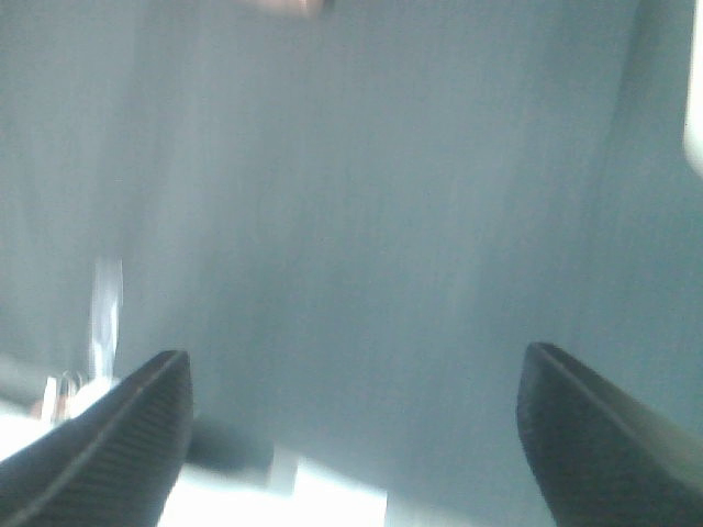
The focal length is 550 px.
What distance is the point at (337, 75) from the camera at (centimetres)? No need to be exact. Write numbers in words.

Thirty-nine centimetres

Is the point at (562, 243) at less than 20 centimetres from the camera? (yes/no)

No

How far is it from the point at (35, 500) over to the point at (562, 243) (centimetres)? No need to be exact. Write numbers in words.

Thirty-four centimetres

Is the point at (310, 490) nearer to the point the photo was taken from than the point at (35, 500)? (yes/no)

No

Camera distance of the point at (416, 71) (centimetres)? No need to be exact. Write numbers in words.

Thirty-eight centimetres

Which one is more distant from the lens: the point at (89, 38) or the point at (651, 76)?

The point at (89, 38)

